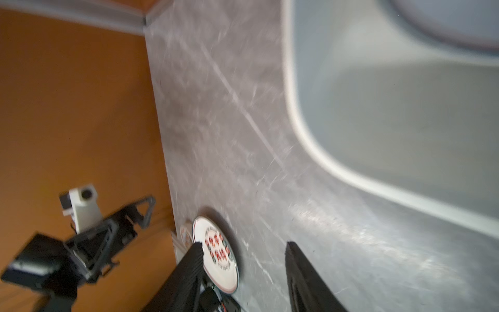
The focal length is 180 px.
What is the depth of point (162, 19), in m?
0.445
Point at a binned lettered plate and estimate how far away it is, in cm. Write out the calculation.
Position in the image: (219, 260)
Edges: (203, 217), (230, 293)
Apparent span = sqrt((230 - 203)**2 + (293 - 217)**2) = 81 px
Real span ~ 20.1 cm
Depth = focal length * real span / apparent span = 180 * 20.1 / 81 = 44.7 cm
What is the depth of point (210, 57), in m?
0.348
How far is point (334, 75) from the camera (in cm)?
18.5
